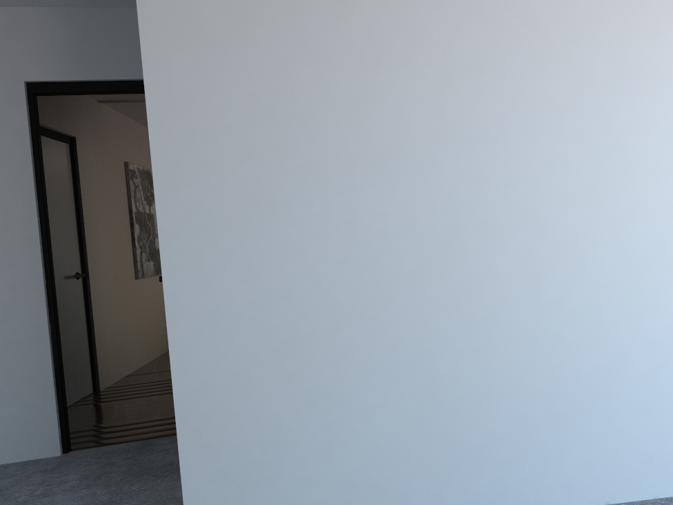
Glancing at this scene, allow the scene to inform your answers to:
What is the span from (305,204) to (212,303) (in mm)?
481

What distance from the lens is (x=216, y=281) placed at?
7.23 ft

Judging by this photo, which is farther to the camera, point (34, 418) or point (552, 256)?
point (34, 418)

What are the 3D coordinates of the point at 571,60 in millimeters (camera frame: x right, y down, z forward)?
(866, -709, 2155)

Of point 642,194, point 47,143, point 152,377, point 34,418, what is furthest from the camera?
point 152,377

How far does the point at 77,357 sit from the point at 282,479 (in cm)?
333

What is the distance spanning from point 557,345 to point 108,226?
457cm

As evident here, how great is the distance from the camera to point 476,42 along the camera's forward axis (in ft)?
7.10

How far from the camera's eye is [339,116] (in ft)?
7.15

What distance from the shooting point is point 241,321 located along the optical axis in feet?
7.24

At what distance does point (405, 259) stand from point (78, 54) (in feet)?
8.11

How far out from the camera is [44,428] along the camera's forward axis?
358 centimetres

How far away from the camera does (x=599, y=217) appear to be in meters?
2.16

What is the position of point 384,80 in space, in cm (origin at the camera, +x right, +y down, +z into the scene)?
(17, -62, 217)

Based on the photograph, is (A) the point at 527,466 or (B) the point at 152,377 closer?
(A) the point at 527,466

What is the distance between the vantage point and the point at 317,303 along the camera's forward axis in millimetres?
2196

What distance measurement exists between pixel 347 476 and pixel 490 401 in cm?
59

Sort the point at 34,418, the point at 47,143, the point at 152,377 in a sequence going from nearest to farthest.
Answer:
the point at 34,418, the point at 47,143, the point at 152,377

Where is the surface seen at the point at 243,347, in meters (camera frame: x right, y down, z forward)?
(-0.33, 0.34, 2.21)

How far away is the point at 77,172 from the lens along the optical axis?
17.1 feet

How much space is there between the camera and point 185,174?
2.20m

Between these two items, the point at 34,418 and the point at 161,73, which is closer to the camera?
the point at 161,73

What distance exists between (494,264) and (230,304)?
96 centimetres
